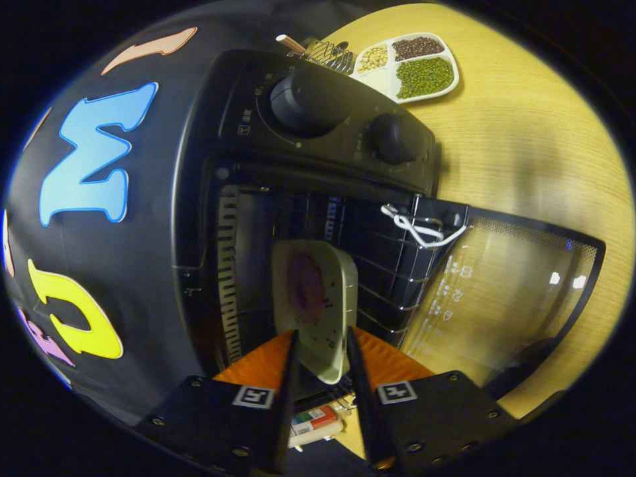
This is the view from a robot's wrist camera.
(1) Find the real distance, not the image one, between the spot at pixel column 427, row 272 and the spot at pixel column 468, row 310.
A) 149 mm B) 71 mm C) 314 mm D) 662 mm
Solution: B
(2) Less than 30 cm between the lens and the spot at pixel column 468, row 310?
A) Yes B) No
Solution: A
